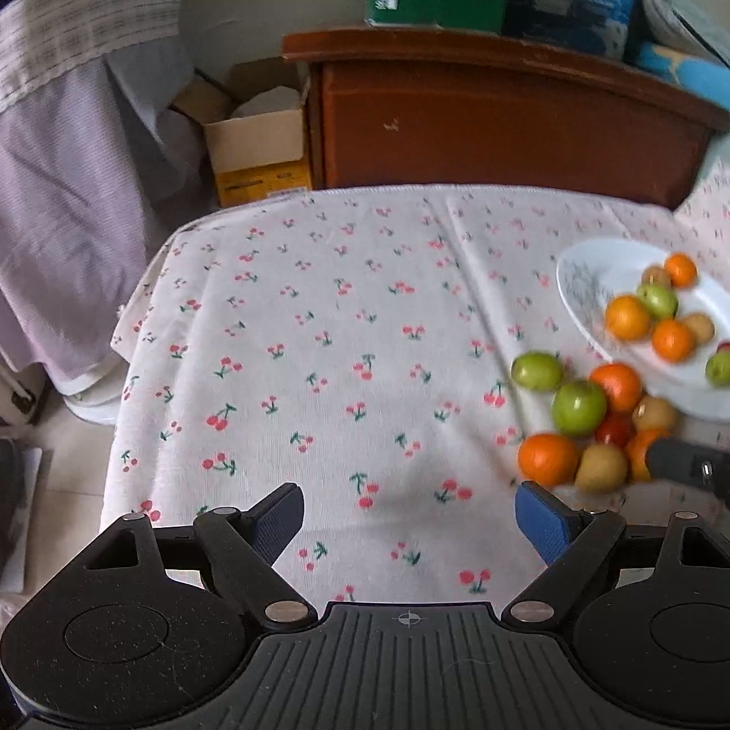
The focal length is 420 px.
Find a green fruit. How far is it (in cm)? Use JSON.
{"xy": [536, 371], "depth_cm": 22.7}
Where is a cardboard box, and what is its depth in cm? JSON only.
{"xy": [258, 153], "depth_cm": 43.6}
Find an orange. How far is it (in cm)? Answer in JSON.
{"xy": [548, 457], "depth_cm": 18.9}
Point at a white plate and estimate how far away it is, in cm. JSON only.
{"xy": [598, 269], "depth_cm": 31.7}
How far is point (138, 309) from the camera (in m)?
0.352
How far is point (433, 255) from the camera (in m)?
0.320
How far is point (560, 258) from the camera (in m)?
0.308
